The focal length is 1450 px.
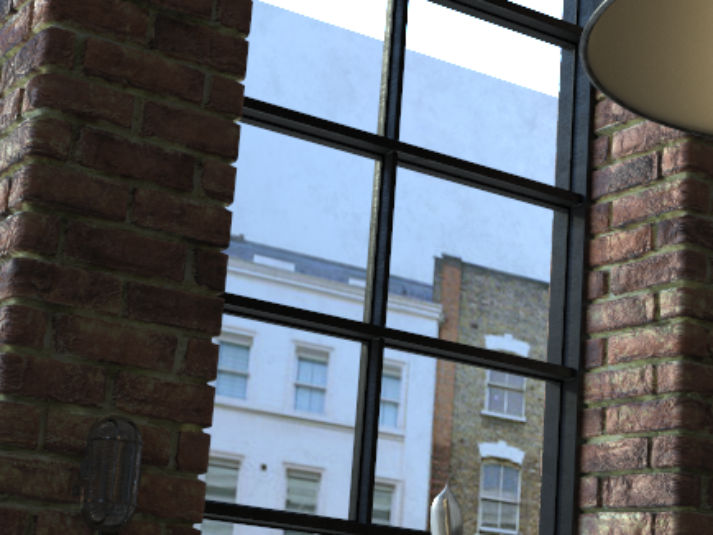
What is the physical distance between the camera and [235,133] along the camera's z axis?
2119 millimetres

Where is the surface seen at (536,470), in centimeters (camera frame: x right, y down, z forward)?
(33, 38, 270)

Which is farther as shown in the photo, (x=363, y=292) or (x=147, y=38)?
(x=363, y=292)

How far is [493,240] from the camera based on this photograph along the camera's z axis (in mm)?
2740

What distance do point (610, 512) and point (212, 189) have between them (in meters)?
1.01

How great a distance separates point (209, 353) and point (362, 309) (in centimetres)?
56

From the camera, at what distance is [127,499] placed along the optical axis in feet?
6.09

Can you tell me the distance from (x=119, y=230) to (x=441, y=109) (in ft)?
3.01

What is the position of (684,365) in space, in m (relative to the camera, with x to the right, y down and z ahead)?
(0.56, 0.17, 2.55)

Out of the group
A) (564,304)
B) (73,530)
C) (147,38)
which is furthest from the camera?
(564,304)

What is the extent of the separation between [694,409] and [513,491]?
1.17 feet

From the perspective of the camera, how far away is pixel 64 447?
6.17 ft

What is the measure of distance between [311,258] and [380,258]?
0.14 m

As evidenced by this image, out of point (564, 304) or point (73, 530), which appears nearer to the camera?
point (73, 530)

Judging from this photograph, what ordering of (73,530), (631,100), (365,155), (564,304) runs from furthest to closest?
1. (564,304)
2. (365,155)
3. (73,530)
4. (631,100)

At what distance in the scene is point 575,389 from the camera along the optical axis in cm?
274

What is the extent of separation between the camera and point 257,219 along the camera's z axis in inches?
96.7

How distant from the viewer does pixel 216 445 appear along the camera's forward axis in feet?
7.66

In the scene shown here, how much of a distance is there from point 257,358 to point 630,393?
70 centimetres

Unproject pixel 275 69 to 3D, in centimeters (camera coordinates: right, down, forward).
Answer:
(-14, -34, 253)

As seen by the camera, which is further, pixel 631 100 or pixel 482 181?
pixel 482 181

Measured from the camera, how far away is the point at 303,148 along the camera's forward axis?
99.8 inches

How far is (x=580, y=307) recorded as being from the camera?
2.77 m
